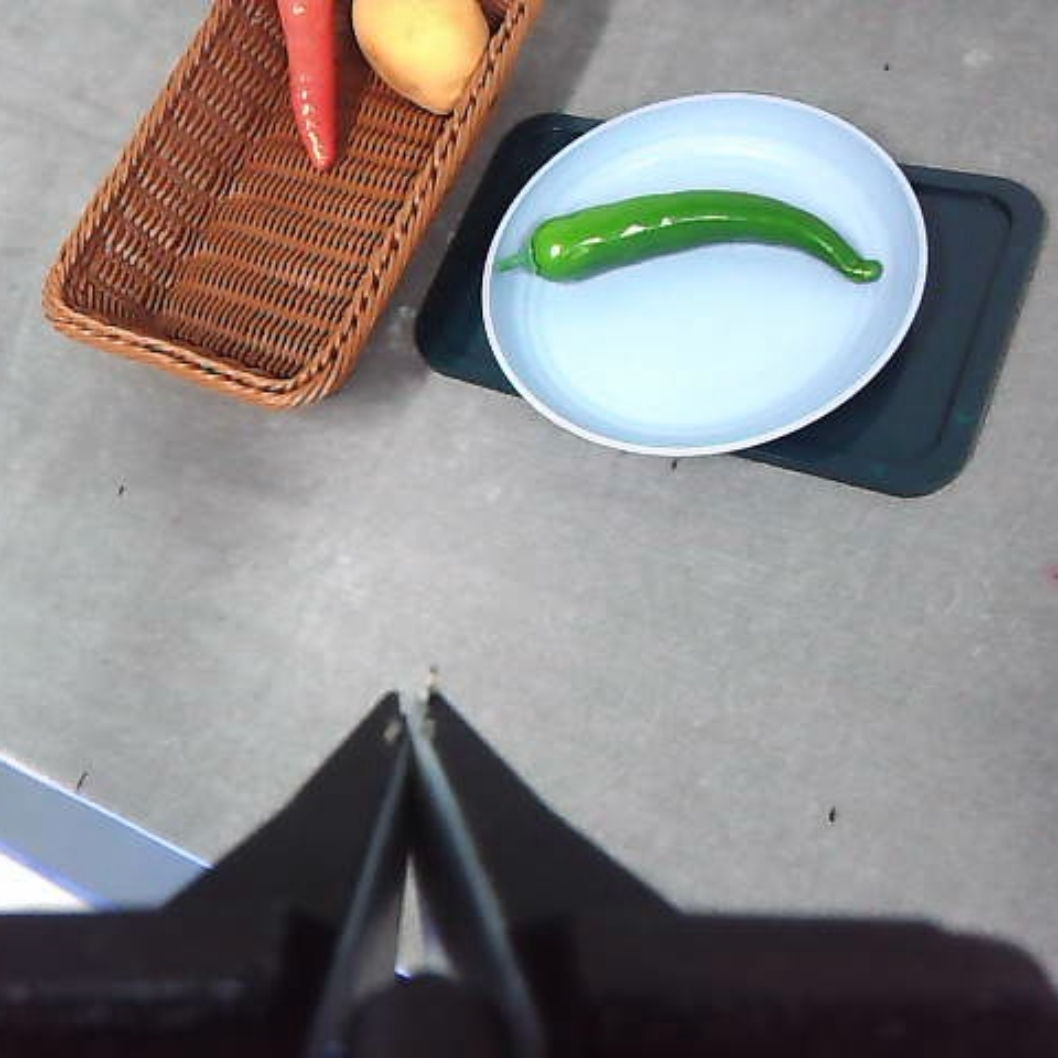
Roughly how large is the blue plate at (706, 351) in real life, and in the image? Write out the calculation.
True span ≈ 19.8 cm
Edges: (483, 311), (924, 238)
Span in the image = sqrt((924 - 483)^2 + (311 - 238)^2) = 447 px
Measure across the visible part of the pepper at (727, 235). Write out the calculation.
True span ≈ 14.1 cm
Edges: (532, 235), (838, 235)
Span in the image = 838 - 532 = 306 px
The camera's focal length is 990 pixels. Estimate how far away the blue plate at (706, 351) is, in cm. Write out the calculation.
Depth = focal length * true span / span in the image = 990 * 19.8 / 447 = 43.9 cm
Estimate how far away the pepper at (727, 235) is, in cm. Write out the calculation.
Depth = focal length * true span / span in the image = 990 * 14.1 / 306 = 45.6 cm
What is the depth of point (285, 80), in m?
0.610
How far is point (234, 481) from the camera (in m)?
0.539
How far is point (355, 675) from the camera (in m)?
0.479
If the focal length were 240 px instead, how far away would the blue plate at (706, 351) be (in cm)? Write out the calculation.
Depth = focal length * true span / span in the image = 240 * 19.8 / 447 = 10.6 cm
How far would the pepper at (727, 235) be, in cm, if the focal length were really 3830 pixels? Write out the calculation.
Depth = focal length * true span / span in the image = 3830 * 14.1 / 306 = 176.5 cm
